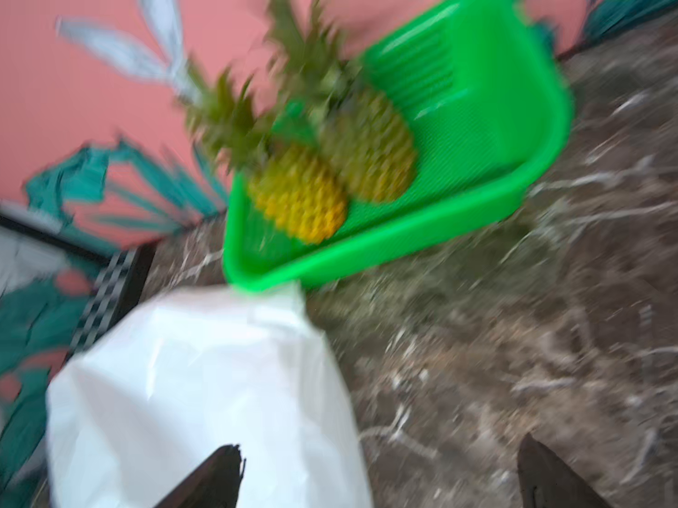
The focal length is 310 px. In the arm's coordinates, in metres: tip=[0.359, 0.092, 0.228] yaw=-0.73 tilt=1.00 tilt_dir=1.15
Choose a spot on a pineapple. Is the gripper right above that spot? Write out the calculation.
Pineapple: pixel (365, 136)
Going straight down, the gripper lands at: (484, 455)
Error right in the picture: about -0.063 m
Error up in the picture: about 0.282 m
Picture right, in the arm's axes = (cos(yaw), sin(yaw)) = (cos(-0.73), sin(-0.73)) = (0.745, -0.667)
Picture up, in the arm's axes = (-sin(yaw), cos(yaw)) = (0.667, 0.745)
Move = error right * picture right + error up * picture up = -0.063 * (0.745, -0.667) + 0.282 * (0.667, 0.745) = (0.141, 0.252) m
New position = tip + move = (0.359, 0.092) + (0.141, 0.252) = (0.500, 0.344) m
Distance to move = sqrt(0.141^2 + 0.252^2) = 0.289 m
Lined up (within 0.02 m)? 0.289 >= 0.02, so no
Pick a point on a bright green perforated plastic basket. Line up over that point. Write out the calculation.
Bright green perforated plastic basket: pixel (463, 70)
Going straight down, the gripper lands at: (484, 455)
Error right in the picture: about 0.043 m, after correcting for the viewing angle (in raw pixels, the point is left of the landing spot)
Error up in the picture: about 0.398 m
Picture right, in the arm's axes = (cos(yaw), sin(yaw)) = (cos(-0.73), sin(-0.73)) = (0.745, -0.667)
Picture up, in the arm's axes = (-sin(yaw), cos(yaw)) = (0.667, 0.745)
Move = error right * picture right + error up * picture up = 0.043 * (0.745, -0.667) + 0.398 * (0.667, 0.745) = (0.298, 0.268) m
New position = tip + move = (0.359, 0.092) + (0.298, 0.268) = (0.657, 0.360) m
Distance to move = sqrt(0.298^2 + 0.268^2) = 0.401 m
Already lined up (within 0.02 m)? 0.401 >= 0.02, so no
